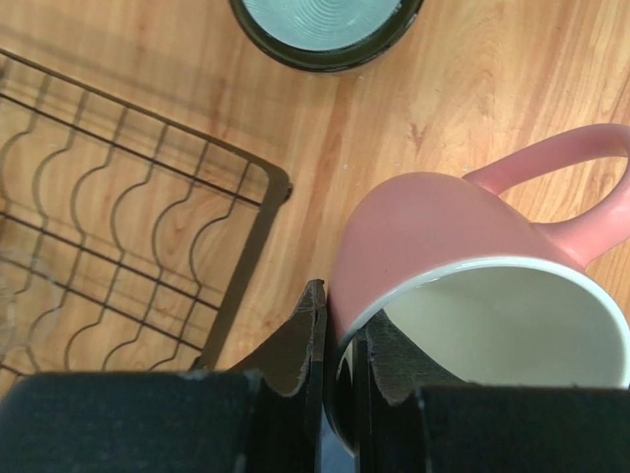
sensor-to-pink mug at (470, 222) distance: 104 millimeters
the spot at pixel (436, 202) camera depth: 118 millimeters
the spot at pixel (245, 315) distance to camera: 365 millimeters
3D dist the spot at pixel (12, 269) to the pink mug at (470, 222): 403 millimeters
